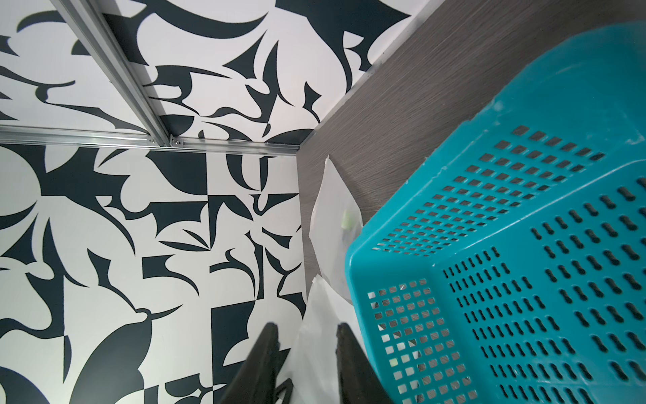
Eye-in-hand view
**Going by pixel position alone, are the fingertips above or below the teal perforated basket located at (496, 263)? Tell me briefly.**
The fingertips appear below the teal perforated basket located at (496, 263) in the picture.

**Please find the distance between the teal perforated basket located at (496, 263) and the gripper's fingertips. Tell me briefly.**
approx 21.7 cm

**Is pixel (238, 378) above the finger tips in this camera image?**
No.

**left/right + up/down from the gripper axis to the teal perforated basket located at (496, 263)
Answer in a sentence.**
It's 17.8 cm to the right and 5.8 cm down in the gripper's frame.

